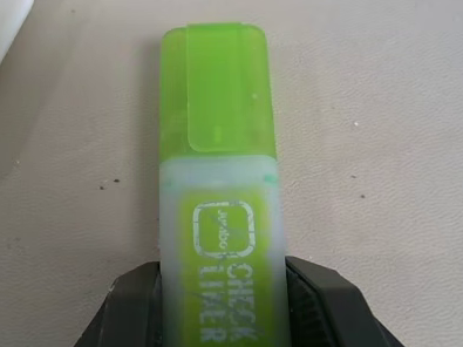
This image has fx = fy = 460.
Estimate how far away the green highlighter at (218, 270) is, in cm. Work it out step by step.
Physical size ≈ 2.3 cm
Endpoints: (162, 271), (285, 270)
Size in pixels = √((285 − 162)² + (271 − 270)²) = 123 px
Distance = focal length × physical size / size in pixels = 460 × 2.3 / 123 = 8.6 cm
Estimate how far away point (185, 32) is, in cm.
10.0
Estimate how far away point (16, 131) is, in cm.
11.4
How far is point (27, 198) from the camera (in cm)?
10.8
